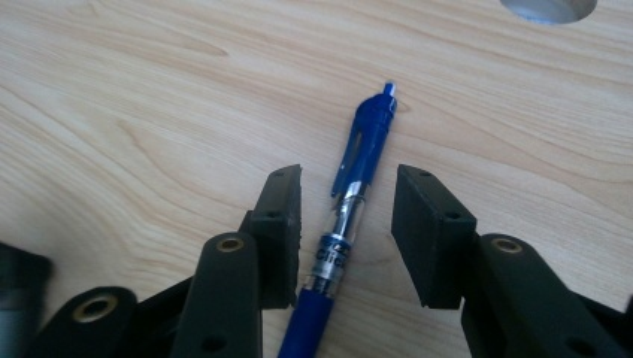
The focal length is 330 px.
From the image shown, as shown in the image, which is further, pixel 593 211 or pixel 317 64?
pixel 317 64

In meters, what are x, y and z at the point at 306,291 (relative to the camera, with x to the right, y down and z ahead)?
(-0.003, 0.037, 0.107)

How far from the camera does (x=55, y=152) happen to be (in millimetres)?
150

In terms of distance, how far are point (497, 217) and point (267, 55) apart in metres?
0.130

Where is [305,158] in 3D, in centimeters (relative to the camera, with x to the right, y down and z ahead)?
(-0.5, -0.8, 13.9)

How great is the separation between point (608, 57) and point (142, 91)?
0.226 meters

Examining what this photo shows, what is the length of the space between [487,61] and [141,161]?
0.169 m

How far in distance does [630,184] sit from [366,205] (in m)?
0.102

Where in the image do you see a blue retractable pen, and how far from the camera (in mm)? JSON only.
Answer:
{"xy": [351, 202], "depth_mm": 121}

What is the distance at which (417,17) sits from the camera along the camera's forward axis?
0.172 meters

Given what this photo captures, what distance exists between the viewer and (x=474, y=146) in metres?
0.136

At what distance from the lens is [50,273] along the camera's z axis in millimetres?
124

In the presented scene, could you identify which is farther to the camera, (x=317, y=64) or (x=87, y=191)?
(x=317, y=64)

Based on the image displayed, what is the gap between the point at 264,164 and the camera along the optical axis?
13.9 cm

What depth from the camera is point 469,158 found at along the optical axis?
0.440ft

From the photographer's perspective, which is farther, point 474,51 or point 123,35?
point 123,35

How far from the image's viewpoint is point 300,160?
139 mm

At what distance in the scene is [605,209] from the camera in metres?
0.121
